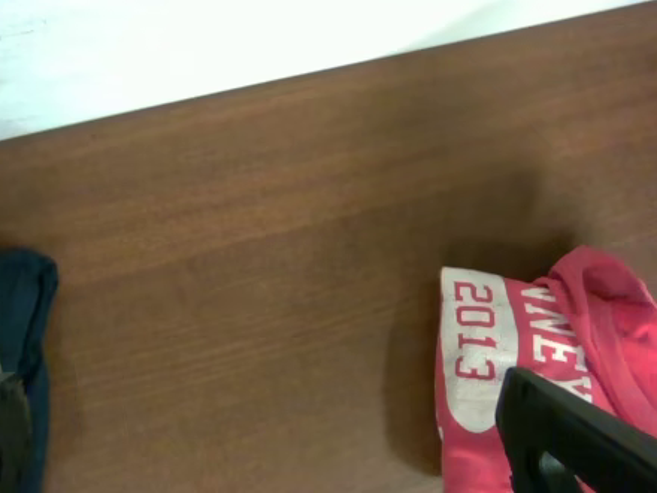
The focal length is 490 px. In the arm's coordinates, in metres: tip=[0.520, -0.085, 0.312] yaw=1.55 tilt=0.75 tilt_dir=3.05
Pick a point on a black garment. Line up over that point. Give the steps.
Black garment: at (15, 271)
Where the gripper would land: (240, 378)
Gap right in the picture ≈ -0.178 m
Gap up in the picture ≈ 0.079 m
Picture right, in the arm's axes = (cos(yaw), sin(yaw)) = (cos(1.55), sin(1.55)) = (0.021, 1.000)
Picture up, in the arm's axes = (-sin(yaw), cos(yaw)) = (-1.000, 0.021)
Move = gap right · picture right + gap up · picture up = -0.178 · (0.021, 1.000) + 0.079 · (-1.000, 0.021) = (-0.083, -0.176) m
Target = tip + move = (0.520, -0.085) + (-0.083, -0.176) = (0.437, -0.261) m
Distance to move = √((-0.083)² + (-0.176)²) = 0.195 m
Already lined up (within 0.02 m)? 0.195 ≥ 0.02, so no
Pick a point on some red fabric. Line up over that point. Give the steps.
Red fabric: at (575, 326)
Where the gripper would land: (240, 378)
Gap right in the picture ≈ 0.247 m
Gap up in the picture ≈ 0.039 m
Picture right, in the arm's axes = (cos(yaw), sin(yaw)) = (cos(1.55), sin(1.55)) = (0.021, 1.000)
Picture up, in the arm's axes = (-sin(yaw), cos(yaw)) = (-1.000, 0.021)
Move = gap right · picture right + gap up · picture up = 0.247 · (0.021, 1.000) + 0.039 · (-1.000, 0.021) = (-0.034, 0.248) m
Target = tip + move = (0.520, -0.085) + (-0.034, 0.248) = (0.486, 0.163) m
Distance to move = √((-0.034)² + 0.248²) = 0.250 m
Already lined up (within 0.02 m)? 0.250 ≥ 0.02, so no
